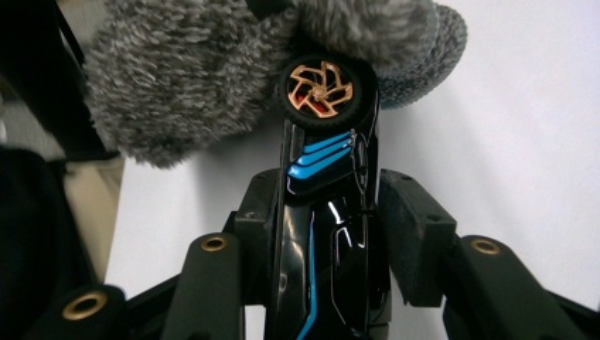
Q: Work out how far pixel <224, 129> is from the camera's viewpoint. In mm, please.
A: 131
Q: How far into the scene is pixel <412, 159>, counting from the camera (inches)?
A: 7.2
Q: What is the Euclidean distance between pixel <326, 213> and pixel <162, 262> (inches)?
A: 4.5
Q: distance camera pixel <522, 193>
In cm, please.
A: 17.1
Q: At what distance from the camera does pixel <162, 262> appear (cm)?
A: 15.3
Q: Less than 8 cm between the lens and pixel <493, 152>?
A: No.
